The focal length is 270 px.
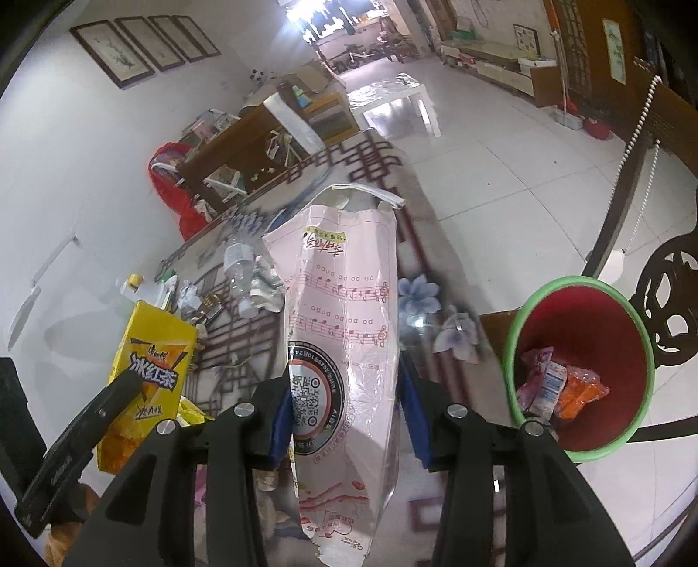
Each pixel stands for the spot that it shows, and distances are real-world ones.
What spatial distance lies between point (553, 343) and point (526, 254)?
0.754 m

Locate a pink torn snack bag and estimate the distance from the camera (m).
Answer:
(340,349), 0.097 m

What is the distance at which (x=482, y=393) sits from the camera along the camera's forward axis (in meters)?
0.216

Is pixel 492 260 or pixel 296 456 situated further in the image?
pixel 492 260

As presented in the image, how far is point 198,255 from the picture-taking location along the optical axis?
66.2 centimetres

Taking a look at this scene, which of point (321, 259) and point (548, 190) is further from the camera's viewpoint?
point (548, 190)

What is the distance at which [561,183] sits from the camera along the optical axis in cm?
102.6

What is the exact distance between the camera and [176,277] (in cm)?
64.4

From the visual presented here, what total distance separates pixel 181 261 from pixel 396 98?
1.634 metres

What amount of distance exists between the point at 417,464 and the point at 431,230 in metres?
0.282

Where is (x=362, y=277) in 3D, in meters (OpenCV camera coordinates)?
(0.005, -0.006, 0.103)

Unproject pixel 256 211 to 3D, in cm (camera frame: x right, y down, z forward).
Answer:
(-22.5, -20.1, 60.5)

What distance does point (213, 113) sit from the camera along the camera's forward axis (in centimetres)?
137.6

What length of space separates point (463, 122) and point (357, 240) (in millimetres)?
2214

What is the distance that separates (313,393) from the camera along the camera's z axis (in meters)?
0.091

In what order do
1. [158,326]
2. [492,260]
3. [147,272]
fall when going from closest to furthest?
[158,326], [147,272], [492,260]

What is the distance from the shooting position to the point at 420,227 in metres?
0.347

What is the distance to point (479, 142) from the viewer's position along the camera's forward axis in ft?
4.765
